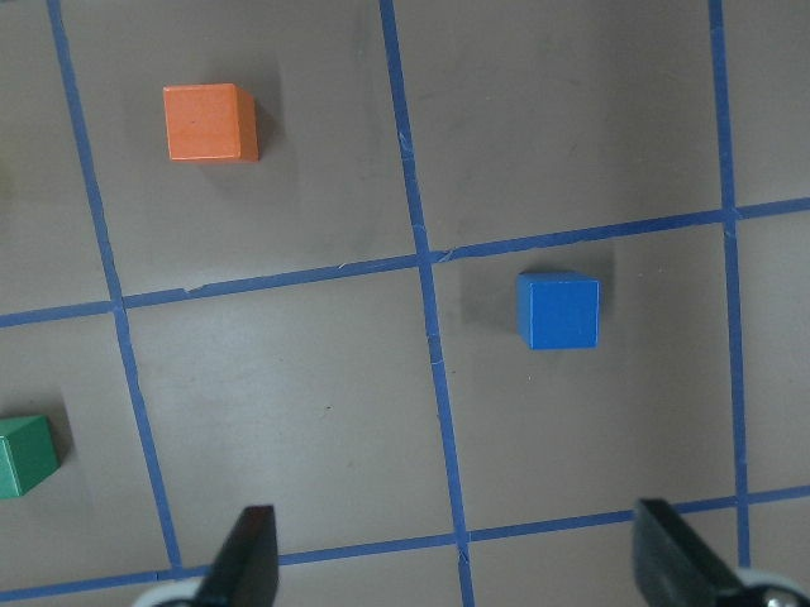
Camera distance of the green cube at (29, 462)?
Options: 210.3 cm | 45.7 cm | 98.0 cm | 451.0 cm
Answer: 45.7 cm
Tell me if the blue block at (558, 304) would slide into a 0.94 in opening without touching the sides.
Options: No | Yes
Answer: No
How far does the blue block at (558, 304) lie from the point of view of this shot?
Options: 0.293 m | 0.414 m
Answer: 0.414 m
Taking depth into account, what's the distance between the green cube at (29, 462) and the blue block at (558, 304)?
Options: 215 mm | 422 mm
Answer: 422 mm
